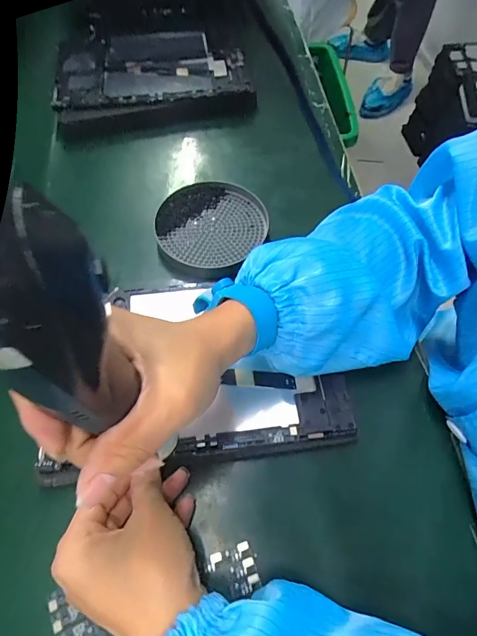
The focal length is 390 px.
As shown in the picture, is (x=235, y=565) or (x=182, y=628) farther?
(x=235, y=565)

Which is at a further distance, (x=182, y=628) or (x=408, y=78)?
(x=408, y=78)

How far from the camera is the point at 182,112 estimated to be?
18.83 inches

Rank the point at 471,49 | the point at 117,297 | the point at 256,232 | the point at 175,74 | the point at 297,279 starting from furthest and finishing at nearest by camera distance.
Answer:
the point at 471,49 → the point at 175,74 → the point at 256,232 → the point at 117,297 → the point at 297,279

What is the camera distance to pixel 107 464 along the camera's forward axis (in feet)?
0.523

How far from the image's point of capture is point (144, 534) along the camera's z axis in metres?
0.221

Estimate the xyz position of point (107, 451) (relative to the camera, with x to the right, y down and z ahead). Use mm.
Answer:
(-54, 55, 159)

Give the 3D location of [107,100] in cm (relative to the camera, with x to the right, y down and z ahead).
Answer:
(-15.6, -25.8, 45.9)

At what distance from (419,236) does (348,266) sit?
63 mm

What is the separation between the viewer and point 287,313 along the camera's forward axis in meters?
0.248

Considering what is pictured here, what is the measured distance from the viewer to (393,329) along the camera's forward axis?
0.953ft

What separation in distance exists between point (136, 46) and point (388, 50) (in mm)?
988

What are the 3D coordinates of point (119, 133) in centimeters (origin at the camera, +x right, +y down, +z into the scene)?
(-14.5, -22.5, 47.1)

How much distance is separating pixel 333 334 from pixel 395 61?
1122 millimetres

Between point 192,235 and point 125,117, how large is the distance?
7.80 inches

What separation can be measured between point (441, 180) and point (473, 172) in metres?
0.055

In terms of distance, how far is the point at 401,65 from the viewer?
3.562 feet

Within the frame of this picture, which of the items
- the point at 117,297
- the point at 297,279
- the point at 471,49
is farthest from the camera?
the point at 471,49

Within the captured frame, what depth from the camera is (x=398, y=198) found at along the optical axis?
310 mm

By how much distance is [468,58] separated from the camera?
0.951m

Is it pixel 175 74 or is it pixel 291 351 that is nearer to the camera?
pixel 291 351

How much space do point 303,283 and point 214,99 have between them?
32.9 centimetres

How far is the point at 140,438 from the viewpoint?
0.534ft
